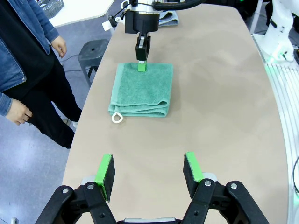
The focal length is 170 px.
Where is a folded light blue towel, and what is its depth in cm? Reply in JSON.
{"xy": [168, 17], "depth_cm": 62.9}
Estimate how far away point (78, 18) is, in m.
0.830
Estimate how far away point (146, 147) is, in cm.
41.2
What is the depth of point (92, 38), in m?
2.199
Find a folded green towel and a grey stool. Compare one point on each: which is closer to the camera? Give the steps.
Folded green towel: at (142, 89), depth ≈ 47.7 cm
Grey stool: at (96, 49), depth ≈ 136.9 cm
Depths: 47.7 < 136.9
Closer: folded green towel
